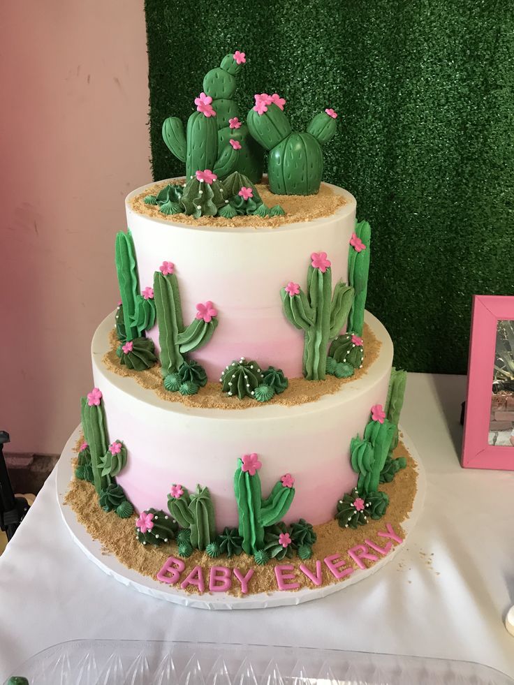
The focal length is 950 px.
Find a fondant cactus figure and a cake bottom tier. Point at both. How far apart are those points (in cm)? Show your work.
Fondant cactus figure: pixel (317, 312), depth ≈ 71.4 cm
Cake bottom tier: pixel (238, 436), depth ≈ 68.9 cm
Difference in the image plane ≈ 10.7 cm
Depth difference = 71.4 - 68.9 = 2.5 cm
Straight-line distance = sqrt(difference in the image plane^2 + depth difference^2) = sqrt(10.7^2 + 2.5^2) = 11.0 cm
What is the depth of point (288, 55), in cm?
87.2
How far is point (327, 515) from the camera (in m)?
0.749
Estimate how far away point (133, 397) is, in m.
0.711
